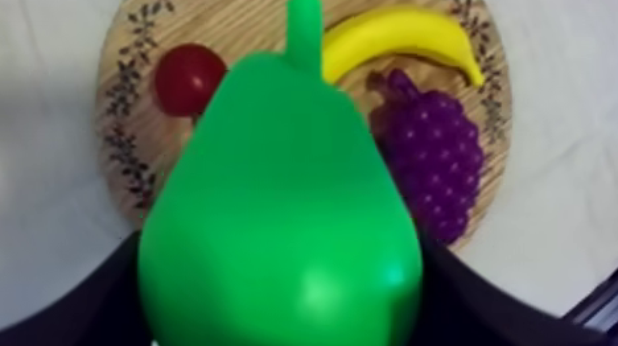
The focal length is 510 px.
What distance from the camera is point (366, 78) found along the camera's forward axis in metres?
0.399

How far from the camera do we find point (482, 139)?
16.40 inches

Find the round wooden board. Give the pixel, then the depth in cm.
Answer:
[137,126], 36.1 cm

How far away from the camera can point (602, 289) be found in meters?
0.471

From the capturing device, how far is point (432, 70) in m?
0.404

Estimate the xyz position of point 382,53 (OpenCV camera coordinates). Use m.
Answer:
(0.055, -0.088, 0.368)

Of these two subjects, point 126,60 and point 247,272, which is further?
point 126,60

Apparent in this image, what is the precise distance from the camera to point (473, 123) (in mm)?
374

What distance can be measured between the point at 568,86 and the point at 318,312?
439mm

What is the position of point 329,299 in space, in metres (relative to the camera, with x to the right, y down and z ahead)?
(0.004, 0.023, 0.093)

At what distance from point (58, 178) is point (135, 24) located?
0.132 meters

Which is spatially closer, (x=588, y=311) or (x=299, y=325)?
(x=299, y=325)

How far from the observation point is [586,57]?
44.2 cm

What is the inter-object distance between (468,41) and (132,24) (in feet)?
0.863

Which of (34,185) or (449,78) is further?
(449,78)

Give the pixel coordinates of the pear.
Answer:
(281, 231)

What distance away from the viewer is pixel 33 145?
1.157 feet

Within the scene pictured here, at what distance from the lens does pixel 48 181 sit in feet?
1.172

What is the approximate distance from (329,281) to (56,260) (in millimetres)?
340
